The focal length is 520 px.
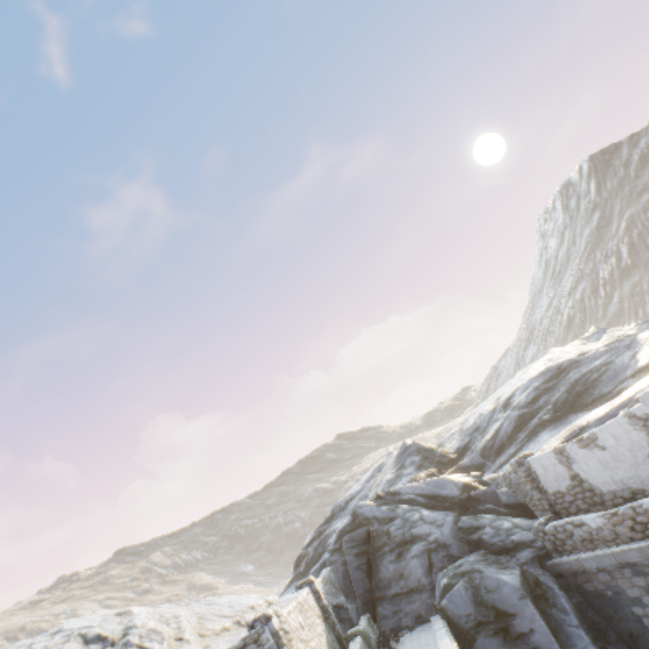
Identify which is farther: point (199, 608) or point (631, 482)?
point (199, 608)

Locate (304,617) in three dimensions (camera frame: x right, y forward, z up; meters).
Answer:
(-0.66, 14.87, -8.65)

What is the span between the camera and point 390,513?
844 inches

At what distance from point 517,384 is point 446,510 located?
13.9 meters

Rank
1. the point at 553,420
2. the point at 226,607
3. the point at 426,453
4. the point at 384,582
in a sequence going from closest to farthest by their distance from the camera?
the point at 384,582
the point at 226,607
the point at 553,420
the point at 426,453

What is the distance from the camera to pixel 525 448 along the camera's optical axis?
87.7ft

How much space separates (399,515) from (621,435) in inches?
359

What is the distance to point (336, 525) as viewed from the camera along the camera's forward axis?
29.2 m

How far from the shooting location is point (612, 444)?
1576 centimetres

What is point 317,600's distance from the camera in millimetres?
17253

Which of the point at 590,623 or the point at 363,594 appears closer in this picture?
the point at 590,623

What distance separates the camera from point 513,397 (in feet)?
103

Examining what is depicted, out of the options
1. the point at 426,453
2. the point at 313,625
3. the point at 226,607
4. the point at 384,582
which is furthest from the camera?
the point at 426,453

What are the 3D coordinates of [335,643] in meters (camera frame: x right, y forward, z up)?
(0.27, 16.49, -10.41)

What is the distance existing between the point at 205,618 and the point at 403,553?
1017cm

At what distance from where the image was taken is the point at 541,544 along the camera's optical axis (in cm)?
1808

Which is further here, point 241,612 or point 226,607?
point 226,607

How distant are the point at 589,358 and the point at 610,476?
15.9 meters

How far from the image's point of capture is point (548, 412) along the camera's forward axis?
92.3 feet

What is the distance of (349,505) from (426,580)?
442 inches

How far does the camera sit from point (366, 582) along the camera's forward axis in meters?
20.9

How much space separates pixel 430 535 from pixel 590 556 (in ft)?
17.7

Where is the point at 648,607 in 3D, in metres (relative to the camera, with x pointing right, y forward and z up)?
(8.66, 14.81, -7.78)
